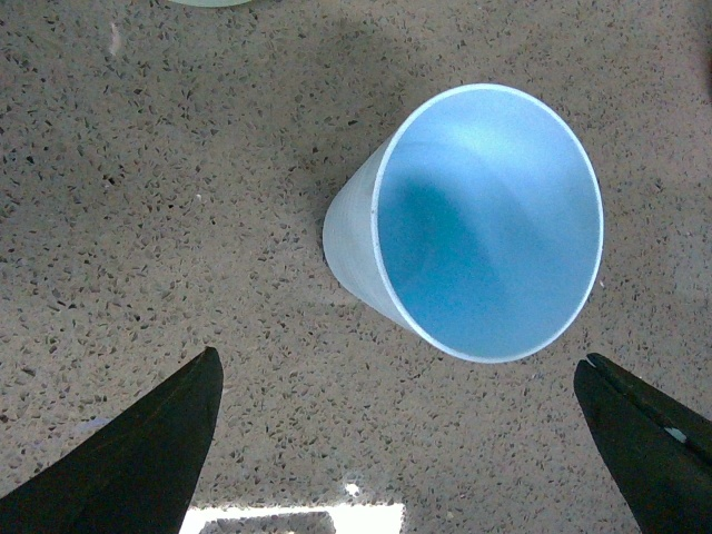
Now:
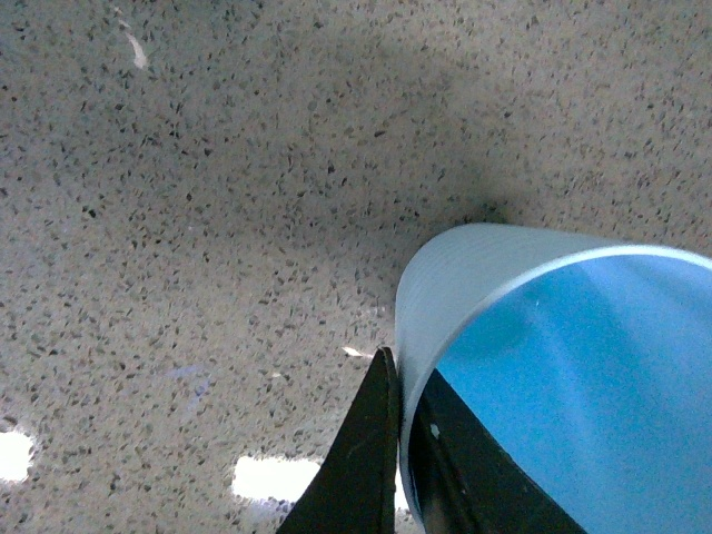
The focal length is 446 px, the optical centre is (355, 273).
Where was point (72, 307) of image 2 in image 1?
[93, 264]
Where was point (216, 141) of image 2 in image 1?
[221, 124]
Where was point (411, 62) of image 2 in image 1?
[374, 69]
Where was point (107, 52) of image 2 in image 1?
[128, 46]
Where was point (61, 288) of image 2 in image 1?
[83, 246]
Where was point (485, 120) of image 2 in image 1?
hidden
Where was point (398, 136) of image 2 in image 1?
[367, 125]
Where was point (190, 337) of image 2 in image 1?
[199, 290]
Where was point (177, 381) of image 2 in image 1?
[188, 330]
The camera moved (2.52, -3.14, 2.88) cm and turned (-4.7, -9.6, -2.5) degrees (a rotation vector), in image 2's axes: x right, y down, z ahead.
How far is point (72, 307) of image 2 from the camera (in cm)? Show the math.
In image 1: (93, 264)
Lens distortion: small
Without the rotation = (93, 264) rotated by (4.7, 9.6, 2.5) degrees = (185, 220)
Parallax in x = 185 - 72 = 113 px
Pixels from centre = 185 - 355 = -170 px
Depth = (focal length × move right - pixels from centre × move ahead) / parallax = (446 × 2.52 - (-170) × 2.88) / 113 = (1123.92 - (-489.6)) / 113 = 1613.52 / 113 = 14.3 cm
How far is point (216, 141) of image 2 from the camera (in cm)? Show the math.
In image 1: (221, 124)
Lens distortion: small
Without the rotation = (221, 124) rotated by (4.7, 9.6, 2.5) degrees = (304, 84)
Parallax in x = 304 - 216 = 88 px
Pixels from centre = 304 - 355 = -51 px
Depth = (focal length × move right - pixels from centre × move ahead) / parallax = (446 × 2.52 - (-51) × 2.88) / 88 = (1123.92 - (-146.88)) / 88 = 1270.8 / 88 = 14.4 cm
